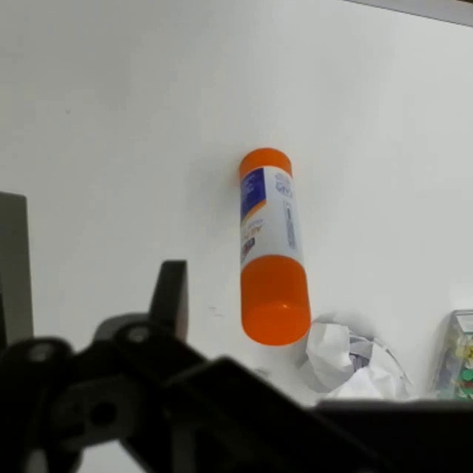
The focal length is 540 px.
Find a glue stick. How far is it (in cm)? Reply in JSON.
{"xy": [275, 304], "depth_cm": 20.0}
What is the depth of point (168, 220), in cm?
30.7
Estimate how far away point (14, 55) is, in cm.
24.6
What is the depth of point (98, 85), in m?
0.255
